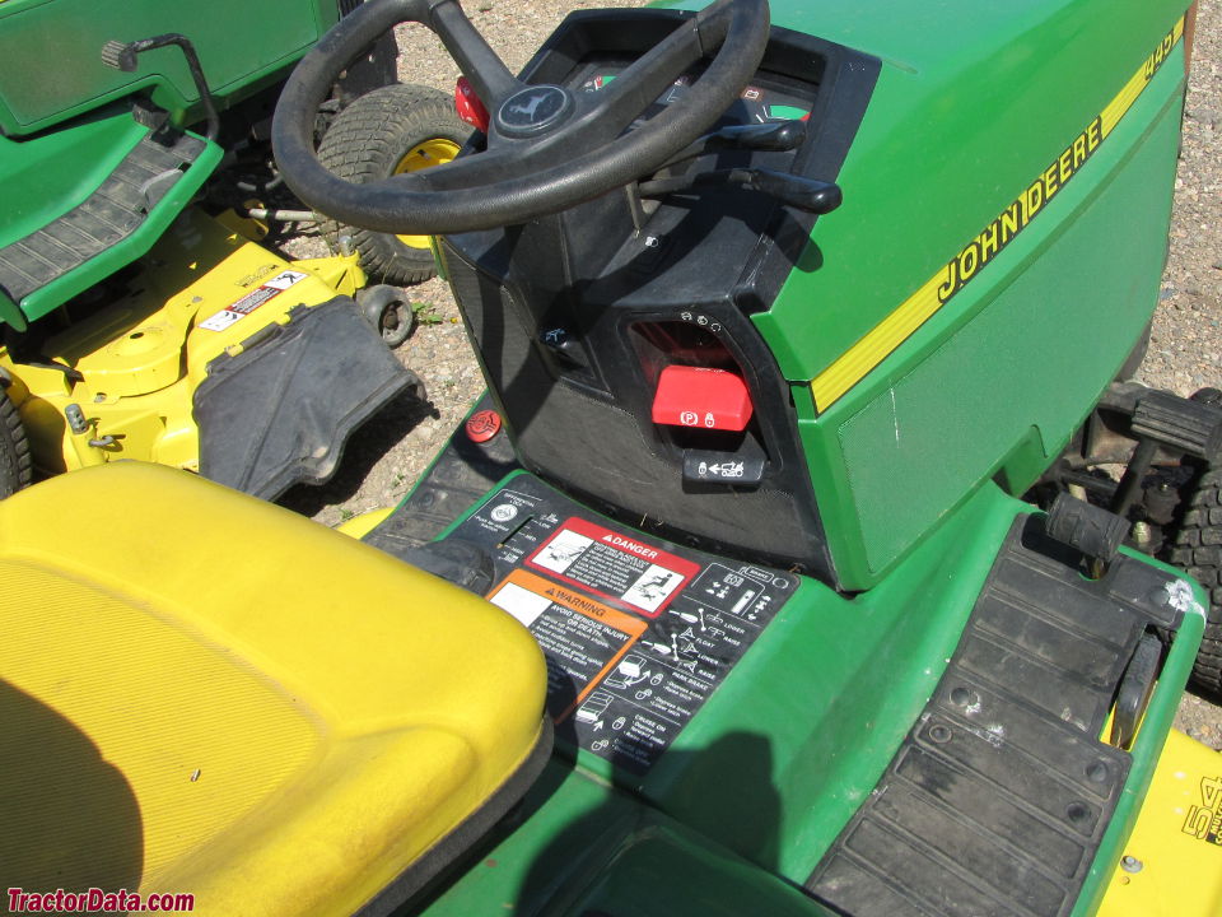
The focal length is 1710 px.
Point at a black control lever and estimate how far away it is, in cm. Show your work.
Pixel: (754, 181)
Endpoints: (642, 184), (840, 194)
Size in pixels = √((840 - 642)² + (194 - 184)²) = 198 px
Actual size ≈ 12.2 cm
Distance from the camera = focal length × actual size / size in pixels = 1710 × 12.2 / 198 = 105.4 cm
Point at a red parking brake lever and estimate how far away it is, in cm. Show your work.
Pixel: (702, 399)
Endpoints: (654, 394), (751, 405)
Size in pixels = √((751 - 654)² + (405 - 394)²) = 98 px
Actual size ≈ 6.6 cm
Distance from the camera = focal length × actual size / size in pixels = 1710 × 6.6 / 98 = 115.2 cm
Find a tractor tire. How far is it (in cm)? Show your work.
Pixel: (382, 156)
Endpoints: (379, 278), (400, 84)
Size in pixels = √((400 - 379)² + (278 - 84)²) = 195 px
Actual size ≈ 24.2 cm
Distance from the camera = focal length × actual size / size in pixels = 1710 × 24.2 / 195 = 212.2 cm
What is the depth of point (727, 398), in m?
1.146
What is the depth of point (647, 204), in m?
1.190
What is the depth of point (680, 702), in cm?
116.4
